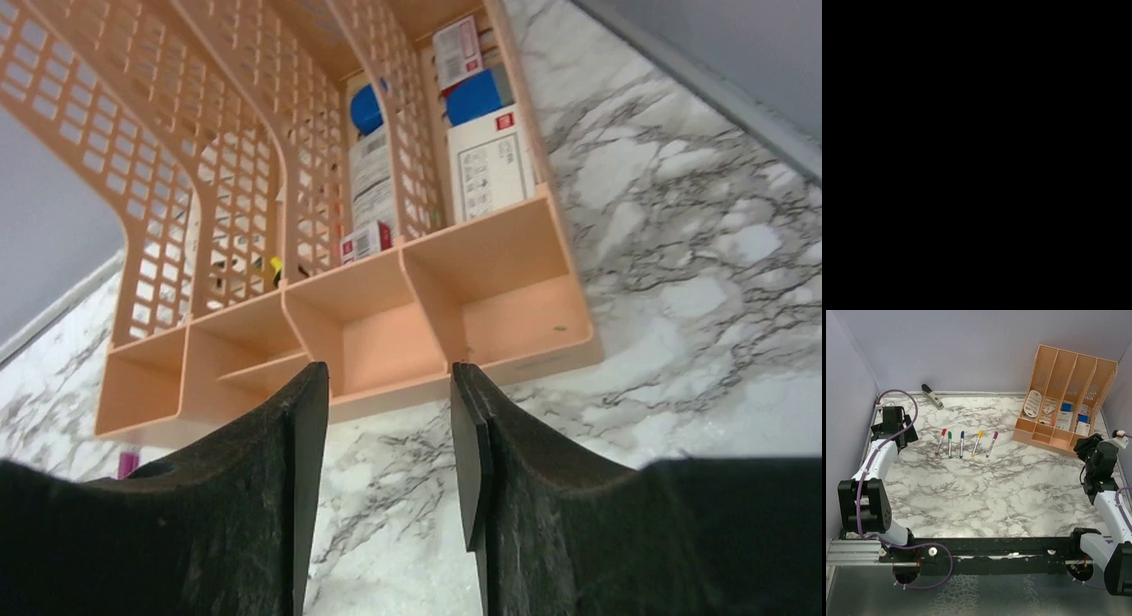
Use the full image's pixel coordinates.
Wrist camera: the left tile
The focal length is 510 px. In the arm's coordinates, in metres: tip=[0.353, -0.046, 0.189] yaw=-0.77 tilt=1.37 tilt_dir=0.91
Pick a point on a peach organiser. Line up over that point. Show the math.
Peach organiser: pixel (424, 309)
Spot straight below the gripper: (542, 461)
Error right in the image ~ -0.038 m
Error up in the image ~ 0.075 m
Image right, in the arm's axes = (cos(yaw), sin(yaw)) = (cos(-0.77), sin(-0.77)) = (0.718, -0.696)
Image up, in the arm's axes = (-sin(yaw), cos(yaw)) = (0.696, 0.718)
Move = error right * image right + error up * image up = -0.038 * (0.718, -0.696) + 0.075 * (0.696, 0.718) = (0.025, 0.080) m
Target = tip + move = (0.353, -0.046) + (0.025, 0.080) = (0.378, 0.034) m
Length of the move = sqrt(0.025**2 + 0.080**2) = 0.084 m
Lined up before moving (within 0.02 m)? 0.084 >= 0.02, so no
